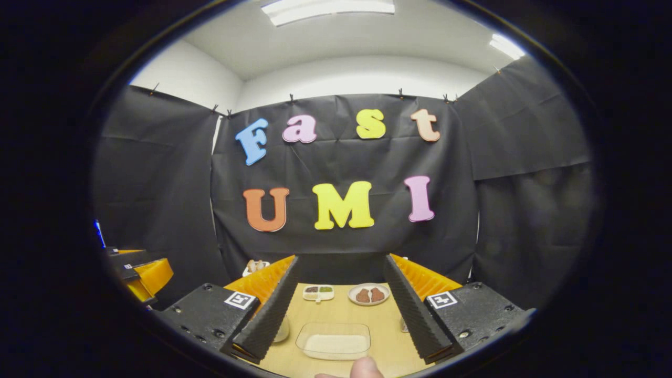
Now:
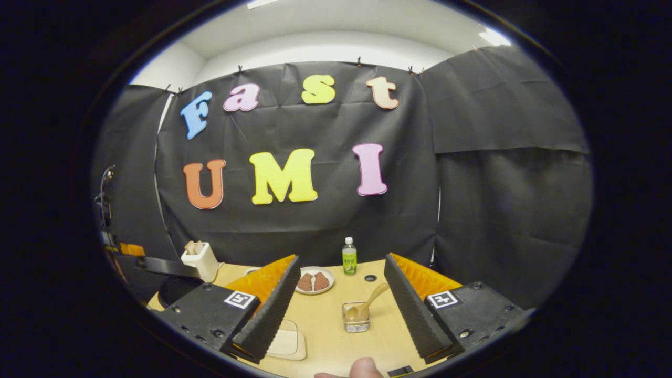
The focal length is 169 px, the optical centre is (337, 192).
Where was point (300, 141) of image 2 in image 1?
[358, 173]
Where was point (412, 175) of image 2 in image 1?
[455, 201]
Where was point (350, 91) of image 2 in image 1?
[398, 125]
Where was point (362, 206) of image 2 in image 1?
[413, 231]
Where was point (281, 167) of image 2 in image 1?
[342, 197]
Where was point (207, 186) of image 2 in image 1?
[269, 211]
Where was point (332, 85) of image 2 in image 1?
[381, 120]
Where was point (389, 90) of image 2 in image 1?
[431, 122]
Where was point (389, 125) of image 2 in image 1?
[434, 157]
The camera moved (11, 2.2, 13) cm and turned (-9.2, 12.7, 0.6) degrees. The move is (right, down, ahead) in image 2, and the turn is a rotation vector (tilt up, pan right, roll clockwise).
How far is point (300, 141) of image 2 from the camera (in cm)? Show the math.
Match in image 1: (358, 173)
Lens distortion: too large to triangulate
Depth ≈ 88.8 cm
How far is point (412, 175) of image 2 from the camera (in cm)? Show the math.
Match in image 1: (455, 201)
Lens distortion: too large to triangulate
Depth ≈ 96.7 cm
